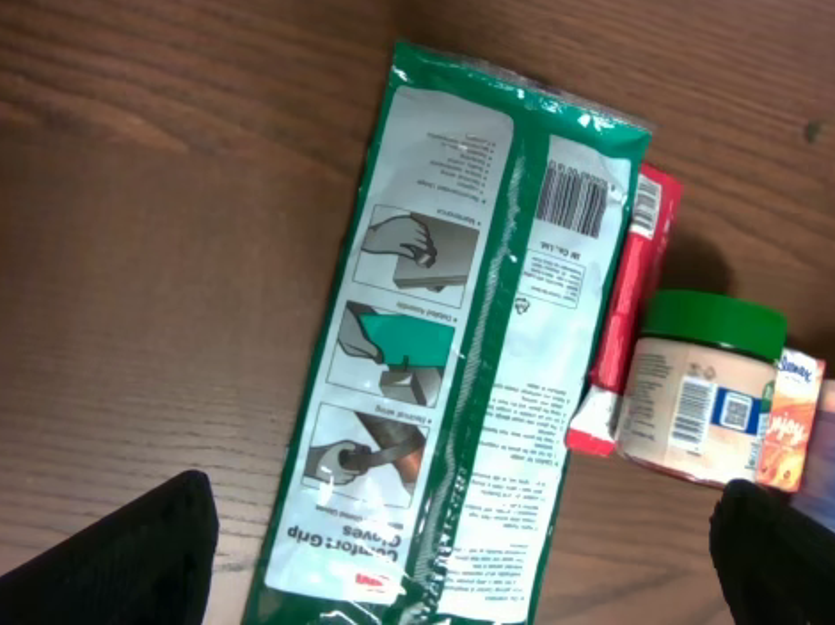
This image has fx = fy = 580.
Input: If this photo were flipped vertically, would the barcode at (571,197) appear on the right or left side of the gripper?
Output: right
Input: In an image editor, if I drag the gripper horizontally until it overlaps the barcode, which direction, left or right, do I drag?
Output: right
